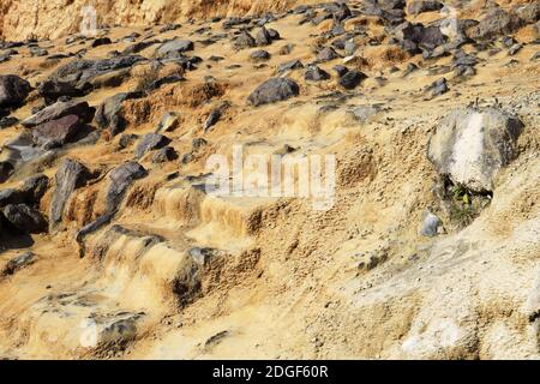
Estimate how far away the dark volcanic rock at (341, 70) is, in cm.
1284.8
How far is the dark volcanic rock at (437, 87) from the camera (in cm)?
1037.9
